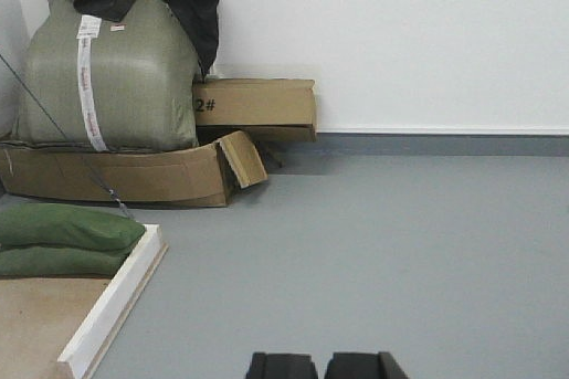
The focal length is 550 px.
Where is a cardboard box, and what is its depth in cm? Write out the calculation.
Location: (273, 109)
Edge pixels: (254, 80), (254, 138)
Span in the image = 138 - 80 = 58 px
Actual span: about 24.6 cm
Depth = focal length * actual span / span in the image = 550 * 24.6 / 58 = 233.3 cm
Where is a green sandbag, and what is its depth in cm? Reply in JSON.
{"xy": [143, 55], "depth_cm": 193.6}
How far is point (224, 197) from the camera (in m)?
2.13
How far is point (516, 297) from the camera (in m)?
1.63
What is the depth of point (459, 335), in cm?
148.8
